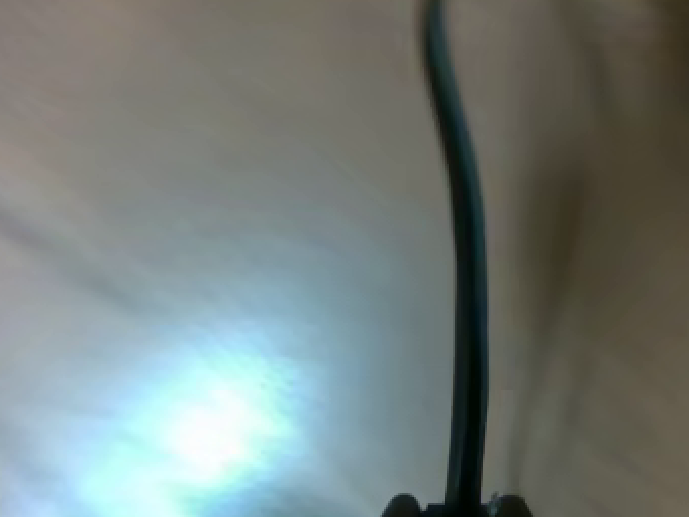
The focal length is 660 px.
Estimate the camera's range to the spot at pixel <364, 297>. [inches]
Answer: About 9.0 in.
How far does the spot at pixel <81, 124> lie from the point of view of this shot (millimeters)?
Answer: Roughly 240 mm.
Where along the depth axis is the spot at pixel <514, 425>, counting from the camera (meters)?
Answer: Close to 0.222 m.
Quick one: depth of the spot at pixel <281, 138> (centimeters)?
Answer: 23.1 cm, roughly.
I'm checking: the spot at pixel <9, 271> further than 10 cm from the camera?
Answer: Yes
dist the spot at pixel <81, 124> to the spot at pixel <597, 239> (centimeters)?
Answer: Estimated: 17.8 cm.
